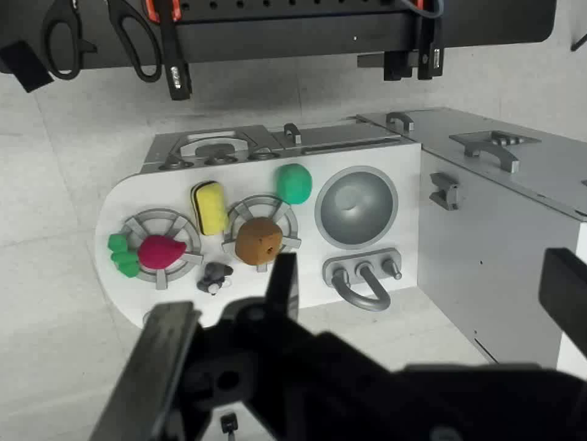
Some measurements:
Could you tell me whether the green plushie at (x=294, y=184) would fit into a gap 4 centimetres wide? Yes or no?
no
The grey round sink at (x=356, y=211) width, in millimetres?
161 millimetres
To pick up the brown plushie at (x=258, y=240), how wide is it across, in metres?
0.081 metres
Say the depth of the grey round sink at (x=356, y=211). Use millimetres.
860 millimetres
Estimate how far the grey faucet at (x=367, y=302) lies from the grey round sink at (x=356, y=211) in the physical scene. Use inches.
6.9 inches
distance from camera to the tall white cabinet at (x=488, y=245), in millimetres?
674 millimetres
